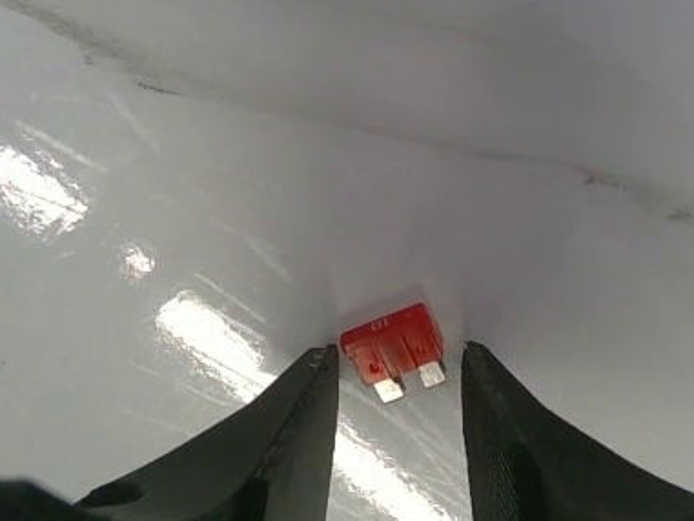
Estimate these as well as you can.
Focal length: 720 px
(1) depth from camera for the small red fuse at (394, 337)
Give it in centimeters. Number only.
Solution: 14.8
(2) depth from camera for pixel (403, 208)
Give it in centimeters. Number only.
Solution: 14.0
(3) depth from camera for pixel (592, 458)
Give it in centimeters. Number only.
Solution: 8.4
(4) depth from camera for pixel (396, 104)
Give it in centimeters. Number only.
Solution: 13.3
